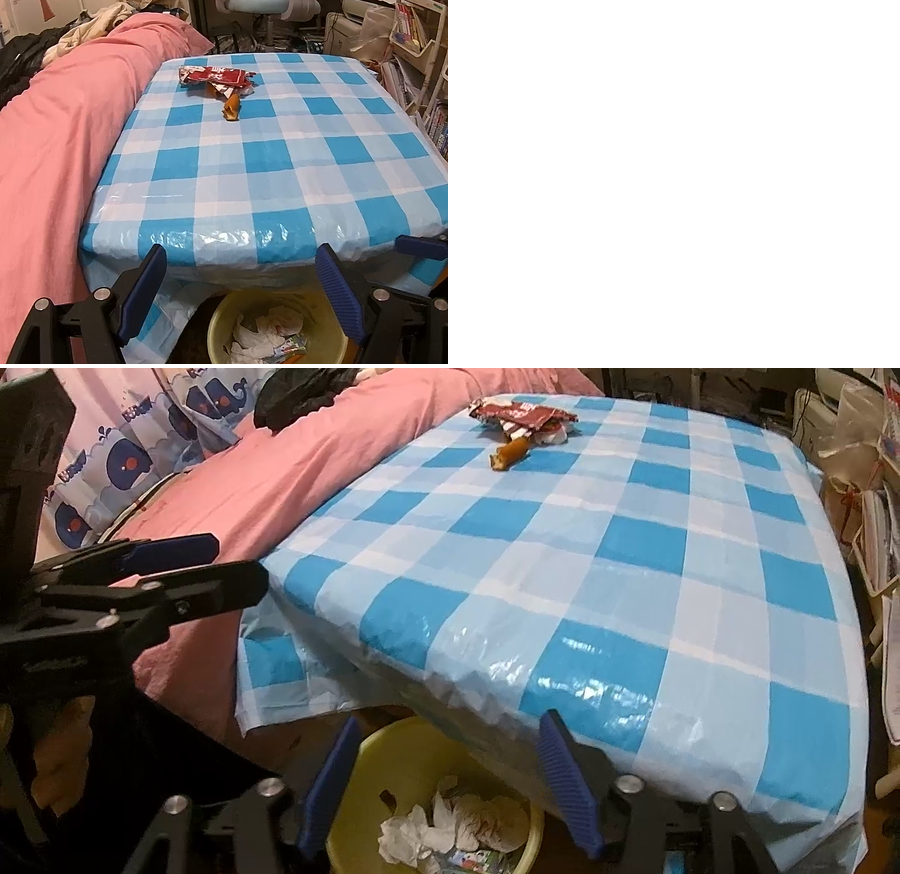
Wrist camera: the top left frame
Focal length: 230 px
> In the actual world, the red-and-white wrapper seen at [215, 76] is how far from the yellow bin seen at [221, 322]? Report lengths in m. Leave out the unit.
0.426
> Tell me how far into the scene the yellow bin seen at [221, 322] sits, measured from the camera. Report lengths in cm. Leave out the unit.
33.3
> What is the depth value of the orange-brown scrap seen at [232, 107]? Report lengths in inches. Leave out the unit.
13.3
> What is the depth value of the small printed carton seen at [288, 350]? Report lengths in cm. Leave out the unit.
38.2
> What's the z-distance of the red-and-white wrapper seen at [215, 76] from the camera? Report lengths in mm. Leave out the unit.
392
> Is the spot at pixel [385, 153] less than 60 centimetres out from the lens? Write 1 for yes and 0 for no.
1
